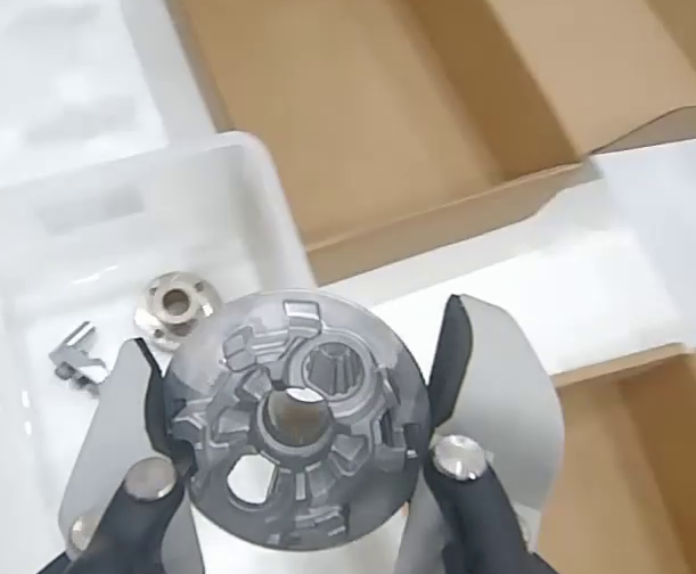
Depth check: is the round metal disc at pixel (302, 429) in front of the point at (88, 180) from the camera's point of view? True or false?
true
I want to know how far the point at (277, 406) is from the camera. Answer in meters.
That's 0.107 meters.
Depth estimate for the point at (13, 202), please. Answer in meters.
It's 0.300 meters away.
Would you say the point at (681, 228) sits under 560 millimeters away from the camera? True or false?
false
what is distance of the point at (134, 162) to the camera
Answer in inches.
Its depth is about 12.2 inches.
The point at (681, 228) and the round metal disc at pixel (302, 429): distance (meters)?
Estimated: 1.255 meters.
